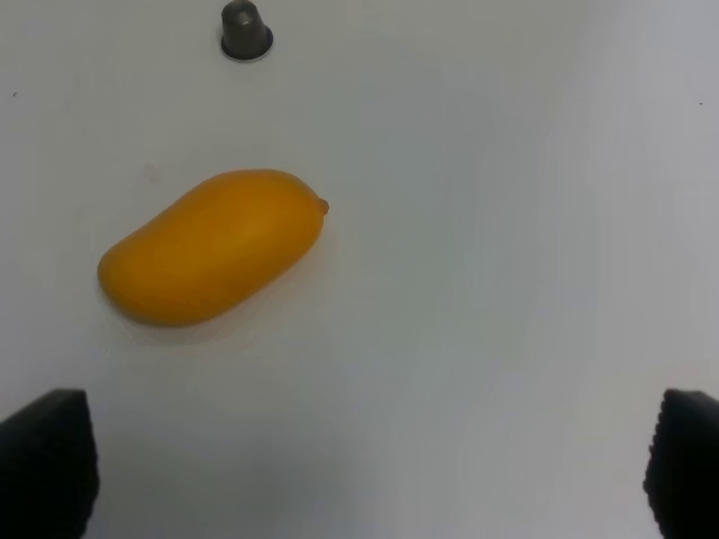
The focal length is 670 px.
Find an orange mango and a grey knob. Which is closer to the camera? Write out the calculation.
Orange mango: at (211, 247), depth ~ 33.9 cm
Grey knob: at (246, 28), depth ~ 44.2 cm
Comparison: 33.9 < 44.2
Closer to the camera: orange mango
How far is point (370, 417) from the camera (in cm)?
34.7
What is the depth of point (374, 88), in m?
0.45
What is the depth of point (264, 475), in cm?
33.6
